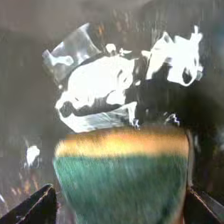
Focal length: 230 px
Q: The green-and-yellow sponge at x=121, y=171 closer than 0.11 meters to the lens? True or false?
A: true
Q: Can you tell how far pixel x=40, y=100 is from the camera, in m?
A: Depth: 0.112 meters.
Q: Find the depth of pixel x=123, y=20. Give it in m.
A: I'd estimate 0.102 meters.
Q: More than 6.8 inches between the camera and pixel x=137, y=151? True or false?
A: false
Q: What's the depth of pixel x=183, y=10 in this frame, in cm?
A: Roughly 9.8 centimeters from the viewpoint.
